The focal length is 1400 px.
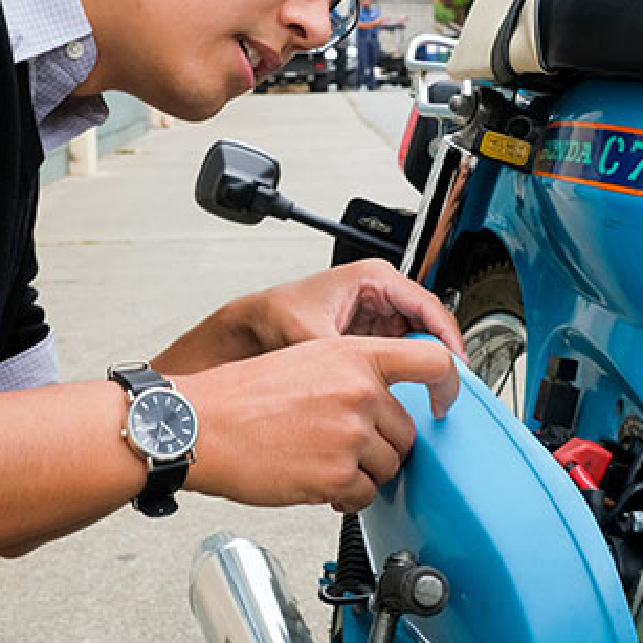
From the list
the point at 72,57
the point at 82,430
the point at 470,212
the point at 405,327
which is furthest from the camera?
the point at 470,212

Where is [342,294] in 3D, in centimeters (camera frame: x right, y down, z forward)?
(2, -3, 154)

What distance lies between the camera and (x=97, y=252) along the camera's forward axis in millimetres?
6337

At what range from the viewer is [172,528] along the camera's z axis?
315 centimetres

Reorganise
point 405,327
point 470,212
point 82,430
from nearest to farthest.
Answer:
point 82,430
point 405,327
point 470,212

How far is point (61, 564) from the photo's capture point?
2969 mm

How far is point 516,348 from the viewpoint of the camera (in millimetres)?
1984

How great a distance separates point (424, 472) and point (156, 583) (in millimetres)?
1634

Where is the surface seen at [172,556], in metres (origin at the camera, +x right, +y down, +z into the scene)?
(-0.32, 0.50, 3.01)

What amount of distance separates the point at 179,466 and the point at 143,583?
1.88 metres

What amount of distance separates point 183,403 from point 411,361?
24 centimetres

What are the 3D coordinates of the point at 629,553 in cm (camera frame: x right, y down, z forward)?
(30, 23, 138)

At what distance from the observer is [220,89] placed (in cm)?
134

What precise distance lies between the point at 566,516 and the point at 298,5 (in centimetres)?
54

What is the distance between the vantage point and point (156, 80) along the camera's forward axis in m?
1.34

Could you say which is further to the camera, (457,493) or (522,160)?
(522,160)

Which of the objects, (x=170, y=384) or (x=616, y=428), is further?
(x=616, y=428)

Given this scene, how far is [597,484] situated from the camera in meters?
1.43

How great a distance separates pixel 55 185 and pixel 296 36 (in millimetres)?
7780

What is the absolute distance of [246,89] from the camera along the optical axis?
1.36 meters

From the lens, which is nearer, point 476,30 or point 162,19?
point 162,19

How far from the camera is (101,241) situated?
21.7 feet

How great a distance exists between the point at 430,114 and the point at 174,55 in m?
0.96
